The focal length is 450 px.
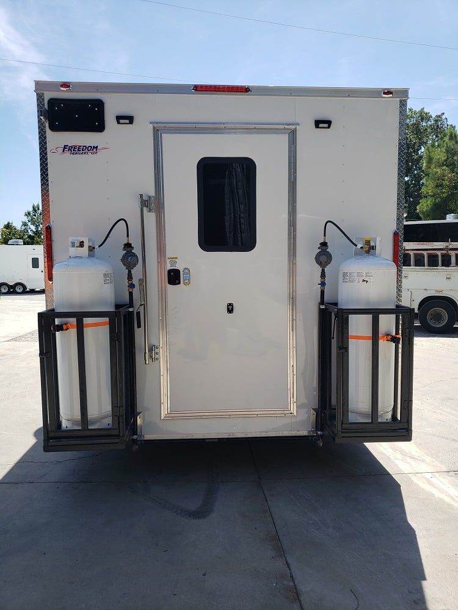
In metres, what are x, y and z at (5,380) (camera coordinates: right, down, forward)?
(-3.38, 1.15, 6.87)

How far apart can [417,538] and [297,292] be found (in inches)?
72.0

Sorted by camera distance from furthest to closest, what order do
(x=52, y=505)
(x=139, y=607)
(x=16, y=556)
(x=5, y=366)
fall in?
(x=5, y=366) > (x=52, y=505) > (x=16, y=556) > (x=139, y=607)

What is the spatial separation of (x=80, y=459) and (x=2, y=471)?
64cm

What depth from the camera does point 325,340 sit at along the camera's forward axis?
135 inches

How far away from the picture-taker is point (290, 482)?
3.61 m

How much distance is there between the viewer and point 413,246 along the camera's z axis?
36.2 ft

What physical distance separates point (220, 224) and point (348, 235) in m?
1.00

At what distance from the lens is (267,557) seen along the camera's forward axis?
106 inches

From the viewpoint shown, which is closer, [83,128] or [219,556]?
[219,556]

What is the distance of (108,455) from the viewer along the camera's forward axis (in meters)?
4.16

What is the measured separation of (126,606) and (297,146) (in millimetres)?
3136

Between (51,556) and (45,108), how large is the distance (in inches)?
119

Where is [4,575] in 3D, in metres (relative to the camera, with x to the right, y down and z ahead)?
(-1.27, 1.54, 2.57)

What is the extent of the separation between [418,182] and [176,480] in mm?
36523

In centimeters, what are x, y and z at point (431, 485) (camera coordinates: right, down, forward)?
(160, 143, 360)

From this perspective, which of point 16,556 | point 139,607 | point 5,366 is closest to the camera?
point 139,607

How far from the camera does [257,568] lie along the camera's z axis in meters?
2.60

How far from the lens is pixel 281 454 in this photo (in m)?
4.13

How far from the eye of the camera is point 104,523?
3.08 meters

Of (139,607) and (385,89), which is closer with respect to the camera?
(139,607)

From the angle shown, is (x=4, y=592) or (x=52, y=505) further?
(x=52, y=505)

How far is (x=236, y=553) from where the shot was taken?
2.73 m
